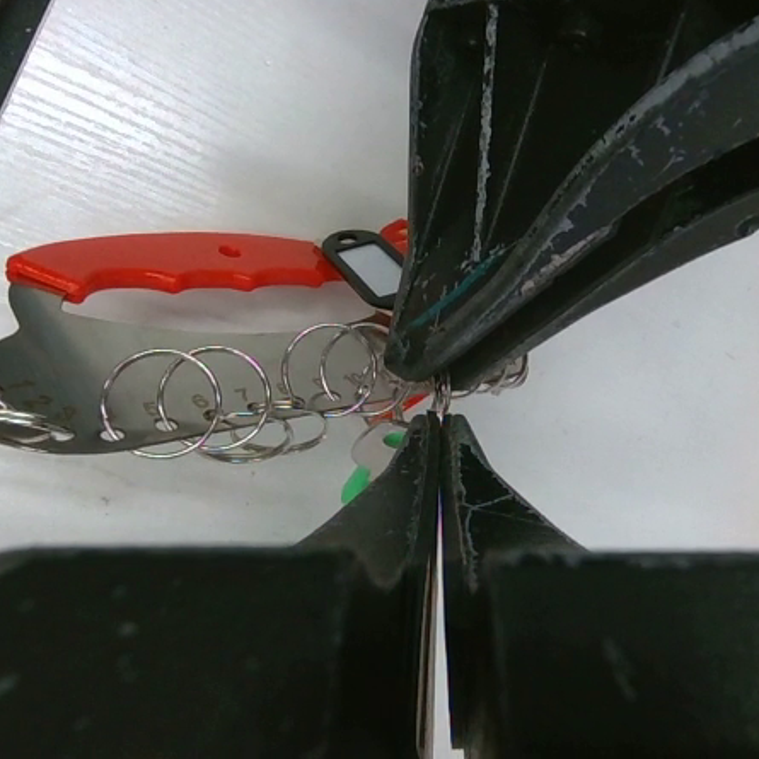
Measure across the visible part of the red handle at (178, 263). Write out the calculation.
Actual size ≈ 8.6 cm
Opposite edges: (7, 276), (320, 254)
Apparent size = √((320 − 7)² + (276 − 254)²) = 314 px
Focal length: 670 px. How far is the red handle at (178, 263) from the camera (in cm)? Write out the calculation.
Distance = focal length × actual size / apparent size = 670 × 8.6 / 314 = 18.4 cm
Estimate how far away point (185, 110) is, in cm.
21.0
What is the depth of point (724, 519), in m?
0.351
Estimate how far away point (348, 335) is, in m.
0.163
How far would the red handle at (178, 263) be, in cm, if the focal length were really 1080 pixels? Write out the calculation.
Distance = focal length × actual size / apparent size = 1080 × 8.6 / 314 = 29.6 cm
